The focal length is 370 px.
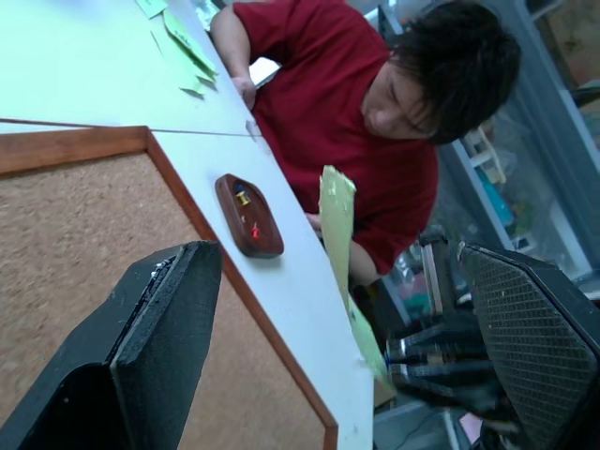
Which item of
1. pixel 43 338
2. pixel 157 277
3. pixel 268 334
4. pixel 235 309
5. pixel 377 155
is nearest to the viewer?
pixel 157 277

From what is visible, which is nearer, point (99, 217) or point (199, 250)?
point (199, 250)

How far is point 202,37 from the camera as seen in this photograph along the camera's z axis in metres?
0.633

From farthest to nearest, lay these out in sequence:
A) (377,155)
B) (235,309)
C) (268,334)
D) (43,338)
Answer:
(377,155), (268,334), (235,309), (43,338)

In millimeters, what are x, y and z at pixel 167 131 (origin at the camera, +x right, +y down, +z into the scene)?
(-120, -87, 337)

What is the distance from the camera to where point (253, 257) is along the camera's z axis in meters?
0.370

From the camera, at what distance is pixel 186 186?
319mm

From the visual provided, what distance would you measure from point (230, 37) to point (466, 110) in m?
0.485

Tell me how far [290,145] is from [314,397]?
0.584 meters

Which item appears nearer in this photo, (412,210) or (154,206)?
(154,206)

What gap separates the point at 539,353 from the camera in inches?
2.77

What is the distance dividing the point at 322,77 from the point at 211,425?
28.47 inches

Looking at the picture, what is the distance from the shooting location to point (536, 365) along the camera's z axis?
0.233ft

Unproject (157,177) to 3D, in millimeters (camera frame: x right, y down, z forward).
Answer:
(-102, -36, 264)

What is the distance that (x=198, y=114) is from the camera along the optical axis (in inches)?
16.83

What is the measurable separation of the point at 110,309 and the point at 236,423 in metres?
0.187

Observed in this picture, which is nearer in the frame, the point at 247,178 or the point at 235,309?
the point at 235,309

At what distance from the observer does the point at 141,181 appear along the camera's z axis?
246mm

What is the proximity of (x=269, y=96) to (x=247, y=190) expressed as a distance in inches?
18.60

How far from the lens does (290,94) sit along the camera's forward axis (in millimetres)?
795

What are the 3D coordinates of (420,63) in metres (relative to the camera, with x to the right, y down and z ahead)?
(0.192, -0.260, 0.581)

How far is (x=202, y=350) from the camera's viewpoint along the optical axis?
0.295ft

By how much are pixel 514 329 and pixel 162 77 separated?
407 millimetres
